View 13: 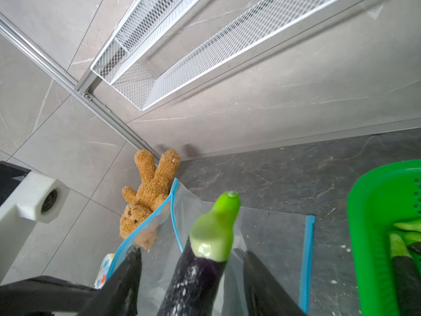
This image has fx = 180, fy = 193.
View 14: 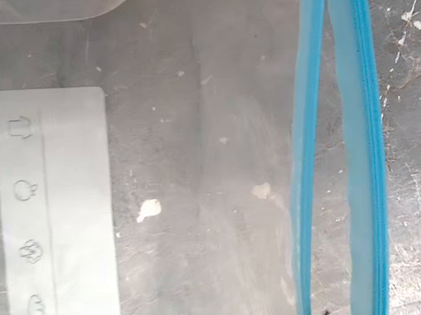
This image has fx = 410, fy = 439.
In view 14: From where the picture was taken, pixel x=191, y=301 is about 19.8 cm away.
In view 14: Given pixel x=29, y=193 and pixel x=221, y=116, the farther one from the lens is pixel x=29, y=193.
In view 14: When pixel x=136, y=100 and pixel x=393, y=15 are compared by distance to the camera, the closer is pixel x=393, y=15.
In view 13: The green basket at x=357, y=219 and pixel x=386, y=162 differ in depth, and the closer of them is the green basket at x=357, y=219.
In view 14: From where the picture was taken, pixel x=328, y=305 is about 18.1 cm away.
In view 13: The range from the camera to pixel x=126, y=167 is 72.7 cm.
